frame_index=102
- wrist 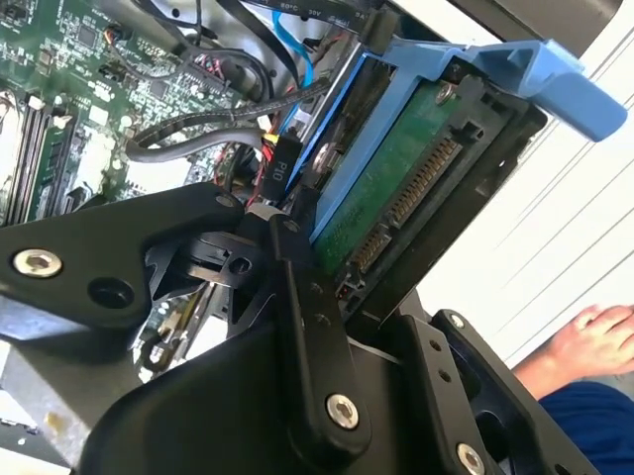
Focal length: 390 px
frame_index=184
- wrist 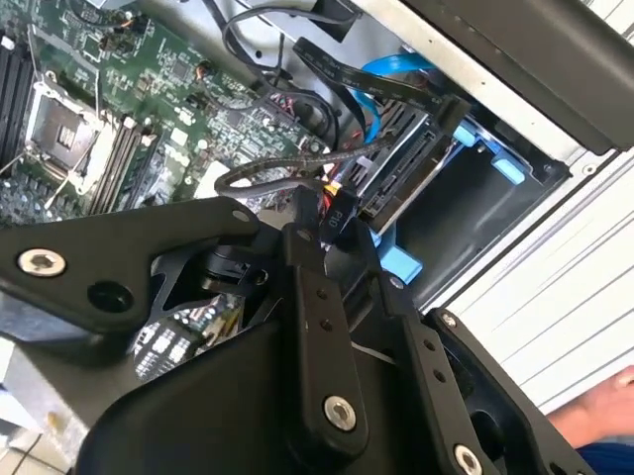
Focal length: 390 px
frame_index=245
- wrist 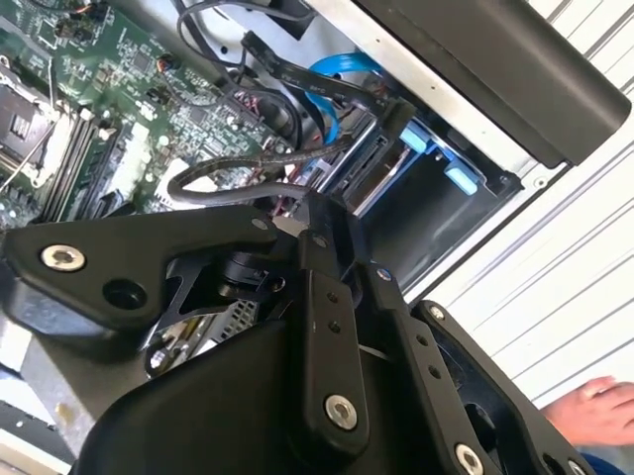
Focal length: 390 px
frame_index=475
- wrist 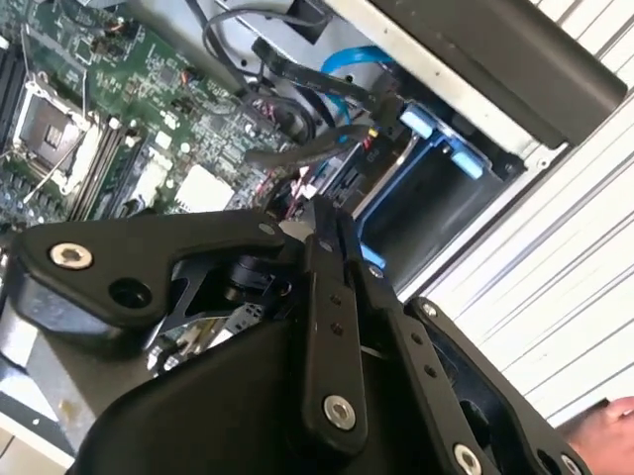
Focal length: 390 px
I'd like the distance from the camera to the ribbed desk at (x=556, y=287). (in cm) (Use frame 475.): 36.3cm
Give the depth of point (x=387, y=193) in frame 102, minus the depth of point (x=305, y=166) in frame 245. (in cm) -16.1cm
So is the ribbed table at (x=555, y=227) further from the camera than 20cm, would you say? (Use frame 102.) yes
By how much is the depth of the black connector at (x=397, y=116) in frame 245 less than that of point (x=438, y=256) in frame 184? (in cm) 10.5cm
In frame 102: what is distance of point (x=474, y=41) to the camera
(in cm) 14.9cm
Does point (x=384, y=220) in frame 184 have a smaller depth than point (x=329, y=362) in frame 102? no
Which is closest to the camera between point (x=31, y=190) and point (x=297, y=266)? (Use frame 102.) point (x=297, y=266)
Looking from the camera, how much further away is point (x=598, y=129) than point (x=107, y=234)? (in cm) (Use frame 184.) 8.0cm
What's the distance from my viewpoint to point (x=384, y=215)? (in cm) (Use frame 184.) 21.7cm
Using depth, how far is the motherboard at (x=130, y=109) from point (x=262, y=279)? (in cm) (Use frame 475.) 32.1cm
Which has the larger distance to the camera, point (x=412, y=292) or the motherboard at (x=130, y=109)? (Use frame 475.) the motherboard at (x=130, y=109)
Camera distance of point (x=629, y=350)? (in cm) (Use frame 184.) 39.7cm
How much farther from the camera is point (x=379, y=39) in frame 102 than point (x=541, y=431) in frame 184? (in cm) 4.9cm
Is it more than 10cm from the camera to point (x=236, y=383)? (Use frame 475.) no
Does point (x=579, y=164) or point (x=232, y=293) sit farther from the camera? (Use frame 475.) point (x=579, y=164)
